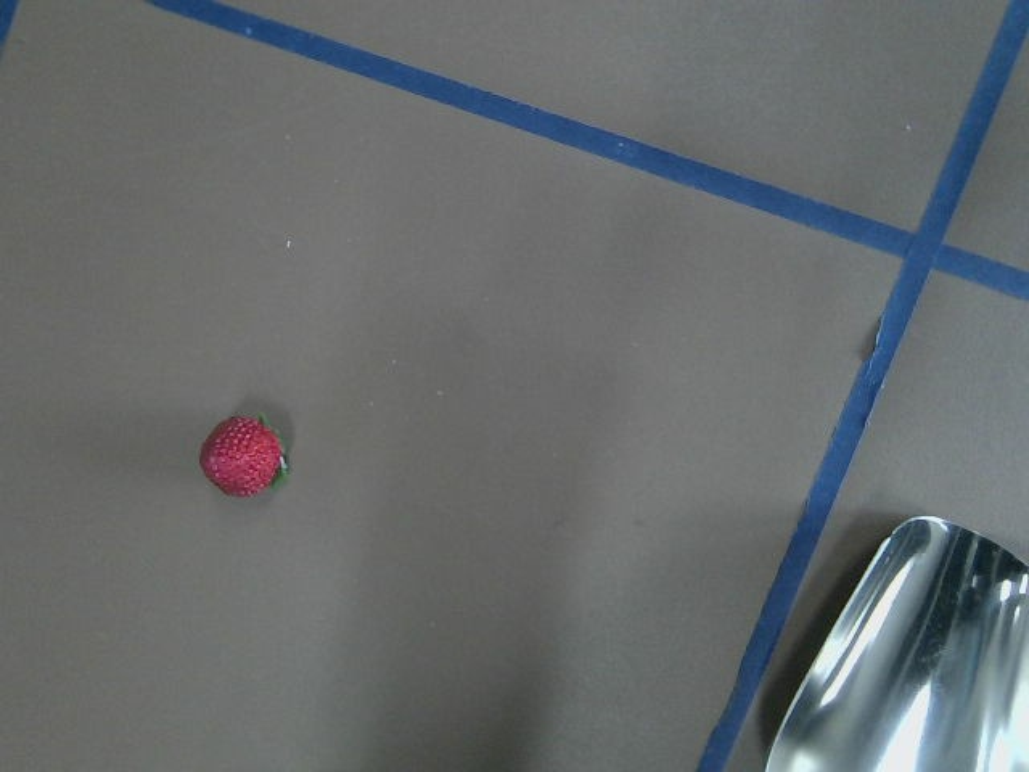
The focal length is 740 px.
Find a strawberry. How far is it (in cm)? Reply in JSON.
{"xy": [241, 457], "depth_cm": 29.4}
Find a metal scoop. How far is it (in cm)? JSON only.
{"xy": [901, 660], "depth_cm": 27.7}
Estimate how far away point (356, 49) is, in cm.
30.6
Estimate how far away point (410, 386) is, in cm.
30.9
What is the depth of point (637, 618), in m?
0.300
